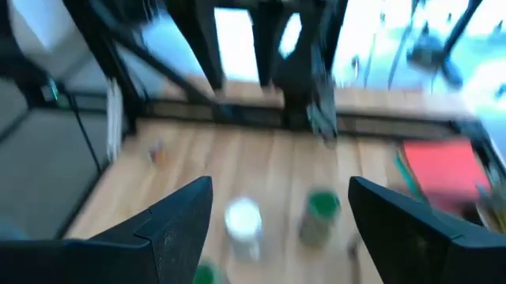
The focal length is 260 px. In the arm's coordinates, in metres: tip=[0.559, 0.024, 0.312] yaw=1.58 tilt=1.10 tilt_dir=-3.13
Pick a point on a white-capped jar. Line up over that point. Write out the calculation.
White-capped jar: pixel (243, 218)
Spot straight below the gripper: below the picture
Offset right in the picture ~ -0.033 m
Offset up in the picture ~ 0.088 m
Picture right, in the arm's axes = (cos(yaw), sin(yaw)) = (cos(1.58), sin(1.58)) = (-0.009, 1.000)
Picture up, in the arm's axes = (-sin(yaw), cos(yaw)) = (-1.000, -0.009)
Move = offset right * picture right + offset up * picture up = -0.033 * (-0.009, 1.000) + 0.088 * (-1.000, -0.009) = (-0.088, -0.034) m
Target = tip + move = (0.559, 0.024) + (-0.088, -0.034) = (0.471, -0.010) m
Distance to move = sqrt((-0.088)**2 + (-0.034)**2) = 0.094 m
Lined up to begin with (within 0.02 m)? 0.094 >= 0.02, so no
